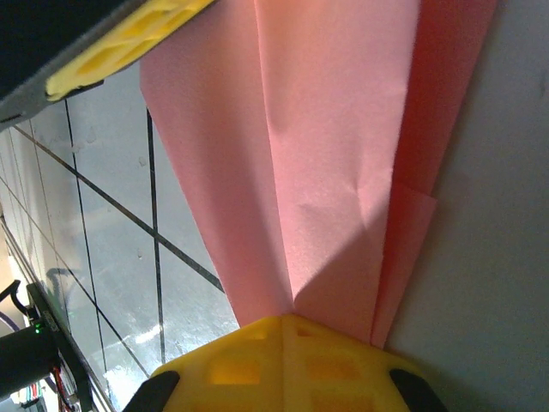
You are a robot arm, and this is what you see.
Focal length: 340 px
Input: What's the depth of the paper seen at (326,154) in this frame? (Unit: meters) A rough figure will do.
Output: 0.07 m
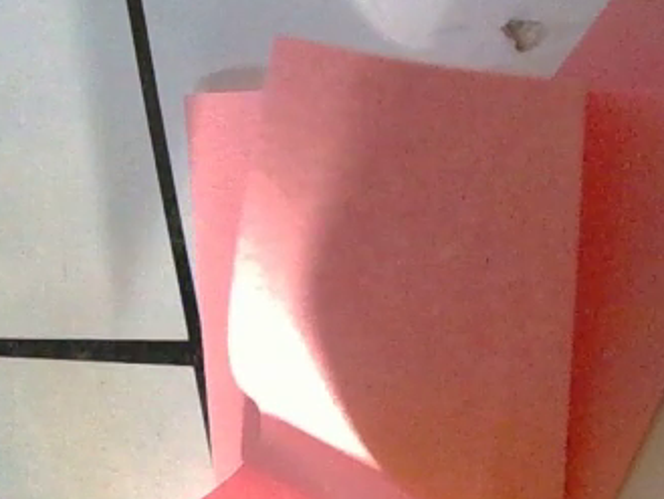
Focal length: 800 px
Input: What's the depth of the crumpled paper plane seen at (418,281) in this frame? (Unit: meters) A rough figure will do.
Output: 0.08 m
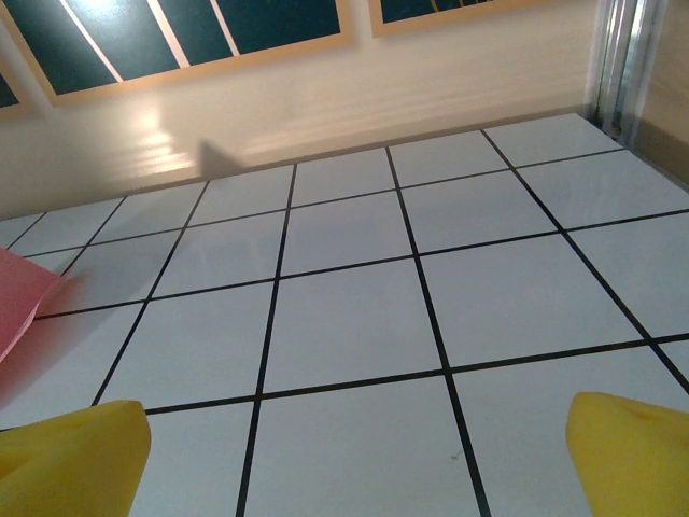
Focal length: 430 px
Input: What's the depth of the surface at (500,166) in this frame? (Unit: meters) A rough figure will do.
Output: 0.38 m
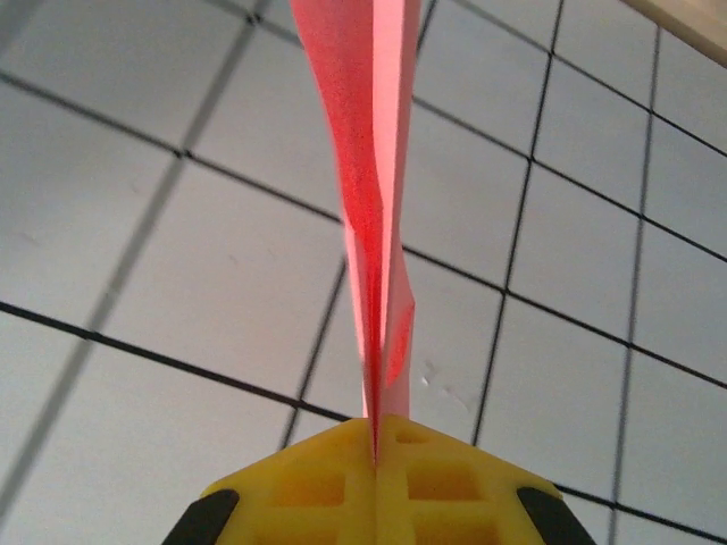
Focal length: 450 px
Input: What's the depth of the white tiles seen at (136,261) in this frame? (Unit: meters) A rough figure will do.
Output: 0.21 m
